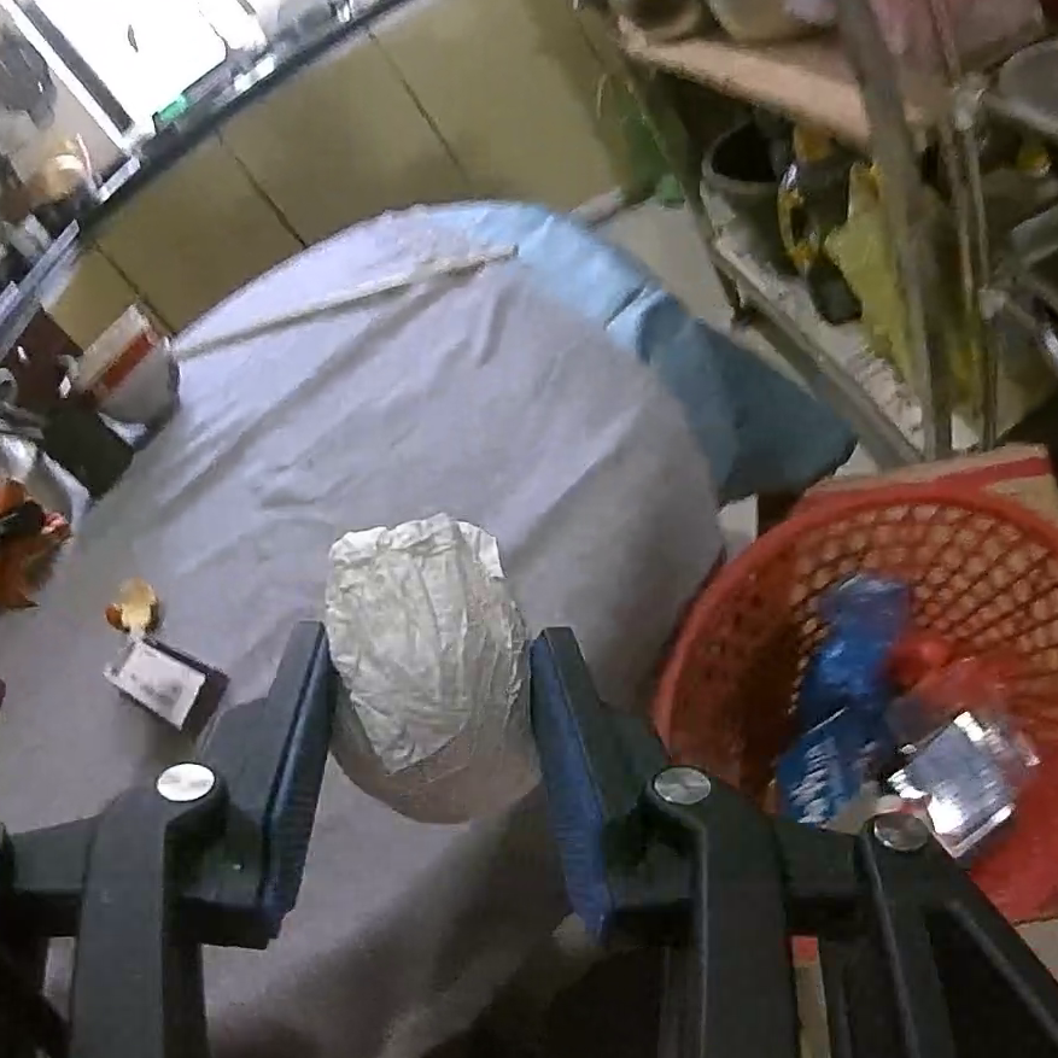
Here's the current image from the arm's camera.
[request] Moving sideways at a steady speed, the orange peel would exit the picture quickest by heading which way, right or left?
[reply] Left
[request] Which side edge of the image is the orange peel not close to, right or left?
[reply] Right
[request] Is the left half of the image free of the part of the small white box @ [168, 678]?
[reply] No
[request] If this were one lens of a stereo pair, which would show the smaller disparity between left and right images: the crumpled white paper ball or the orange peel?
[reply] The orange peel
